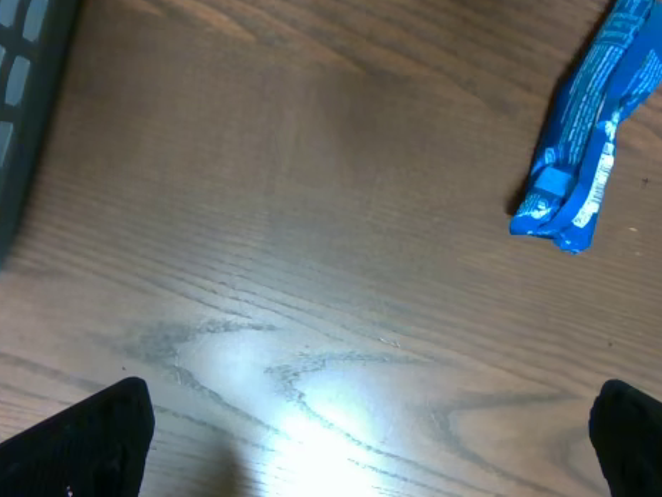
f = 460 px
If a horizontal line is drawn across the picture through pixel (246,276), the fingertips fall below it.
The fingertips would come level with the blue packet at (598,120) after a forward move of 231 millimeters.
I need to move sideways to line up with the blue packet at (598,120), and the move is 148 millimeters right.
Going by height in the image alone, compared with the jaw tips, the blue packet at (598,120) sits higher.
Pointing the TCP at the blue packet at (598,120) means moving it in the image up.
